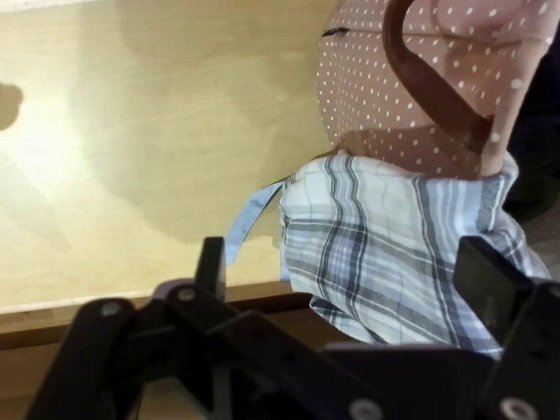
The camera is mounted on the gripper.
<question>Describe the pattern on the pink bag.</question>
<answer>The pink bag is covered in small white polka dots.</answer>
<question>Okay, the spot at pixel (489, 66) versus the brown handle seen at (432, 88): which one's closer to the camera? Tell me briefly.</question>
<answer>The spot at pixel (489, 66) is nearer the lens.</answer>
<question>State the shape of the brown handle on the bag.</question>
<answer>The brown handle is a curved, arch-like strip.</answer>
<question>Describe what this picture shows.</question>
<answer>A black gripper is over a plaid cloth item with a light blue strap, next to a pink polka-dot bag with a brown handle on a pale wooden surface.</answer>
